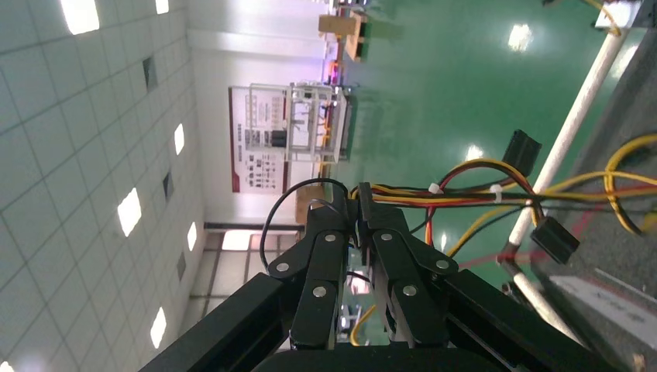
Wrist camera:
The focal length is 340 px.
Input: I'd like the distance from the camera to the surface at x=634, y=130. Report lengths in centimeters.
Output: Approx. 64.3 centimeters
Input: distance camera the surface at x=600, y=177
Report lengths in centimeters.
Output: Approx. 71.2 centimeters
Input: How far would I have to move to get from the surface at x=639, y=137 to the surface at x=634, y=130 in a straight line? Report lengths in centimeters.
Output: Approx. 1.8 centimeters
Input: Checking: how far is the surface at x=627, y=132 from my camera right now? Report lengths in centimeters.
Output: Approx. 65.4 centimeters
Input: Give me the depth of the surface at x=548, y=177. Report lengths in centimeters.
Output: Approx. 77.8 centimeters
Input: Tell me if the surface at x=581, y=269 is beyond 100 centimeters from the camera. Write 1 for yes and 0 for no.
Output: 0
